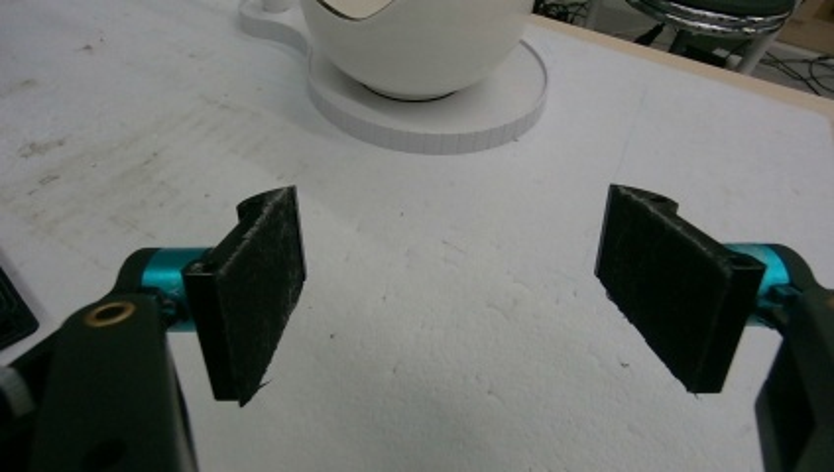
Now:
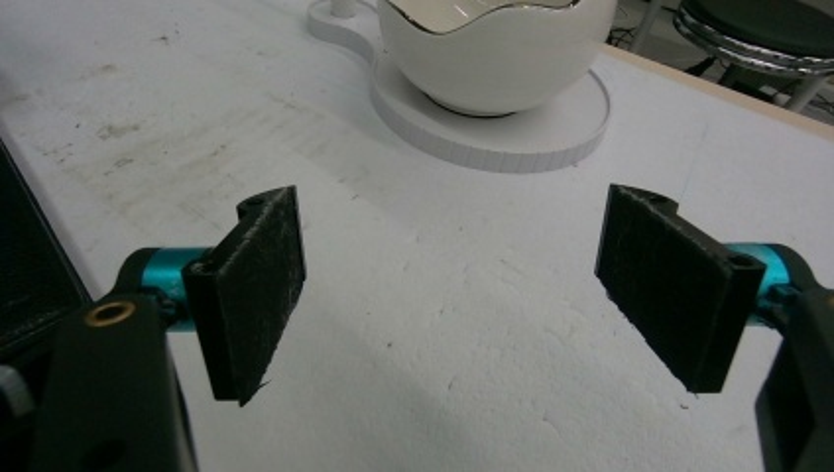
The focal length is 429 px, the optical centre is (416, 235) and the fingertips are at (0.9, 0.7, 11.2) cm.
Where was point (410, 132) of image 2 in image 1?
[347, 123]
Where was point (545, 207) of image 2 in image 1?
[486, 184]
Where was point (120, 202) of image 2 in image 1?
[46, 221]
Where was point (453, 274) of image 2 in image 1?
[395, 259]
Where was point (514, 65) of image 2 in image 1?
[440, 45]
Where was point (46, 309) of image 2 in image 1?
out of view
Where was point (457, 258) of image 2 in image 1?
[398, 244]
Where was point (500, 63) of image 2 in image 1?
[426, 44]
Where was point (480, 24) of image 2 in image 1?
[400, 5]
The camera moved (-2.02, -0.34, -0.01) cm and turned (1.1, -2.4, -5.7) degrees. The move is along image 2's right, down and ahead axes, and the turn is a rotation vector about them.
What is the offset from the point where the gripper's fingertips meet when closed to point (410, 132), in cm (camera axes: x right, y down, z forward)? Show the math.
In image 1: (347, 123)
Lens distortion: small
Corrected for the turn = (347, 123) rotated by (-1.1, 2.4, 5.7) degrees = (376, 127)
Disparity in x = 376 − 410 = -34 px
Pixels from centre = 376 − 416 = -40 px
Depth = (focal length × move right − pixels from centre × move ahead) / disparity = (429 × (-2.02) − (-40) × (-0.01)) / (-34) = (-866.58 − 0.4) / (-34) = -866.98 / (-34) = 25.5 cm
Right of the camera = (x − centre x) × depth / focal length = (410 − 416) × 25.5 / 429 = -0.4 cm
Down from the camera = (y − centre y) × depth / focal length = (132 − 235) × 25.5 / 429 = -6.1 cm
Offset = (right, down, depth) − fingertips = (-0.4, -6.1, 25.5) − (0.9, 0.7, 11.2) = (-1.3, -6.8, 14.3) cm
Between the fingers? no
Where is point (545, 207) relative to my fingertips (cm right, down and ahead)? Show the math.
In image 1: (486, 184)
Lens distortion: small
Corrected for the turn = (486, 184) rotated by (-1.1, 2.4, 5.7) degrees = (509, 200)
Disparity in x = 509 − 545 = -36 px
Pixels from centre = 509 − 416 = 93 px
Depth = (focal length × move right − pixels from centre × move ahead) / disparity = (429 × (-2.02) − 93 × (-0.01)) / (-36) = (-866.58 − (-0.93)) / (-36) = -865.65 / (-36) = 24.0 cm
Right of the camera = (x − centre x) × depth / focal length = (545 − 416) × 24.0 / 429 = 7.2 cm
Down from the camera = (y − centre y) × depth / focal length = (207 − 235) × 24.0 / 429 = -1.6 cm
Offset = (right, down, depth) − fingertips = (7.2, -1.6, 24.0) − (0.9, 0.7, 11.2) = (6.3, -2.3, 12.8) cm
Between the fingers? no
